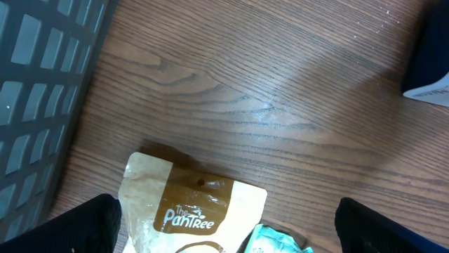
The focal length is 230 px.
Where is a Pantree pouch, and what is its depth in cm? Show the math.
Position in the image: (192, 210)
Edge pixels: (118, 197), (248, 234)
Span in pixels = √((248 − 118)² + (234 − 197)²) = 135 px
Actual span ≈ 14.3 cm
Distance from the camera = focal length × actual span ÷ span in pixels = 230 × 14.3 ÷ 135 = 24.4 cm
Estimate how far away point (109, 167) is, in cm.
25.0
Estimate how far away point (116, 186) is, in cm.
25.3
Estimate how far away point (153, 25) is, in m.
0.239
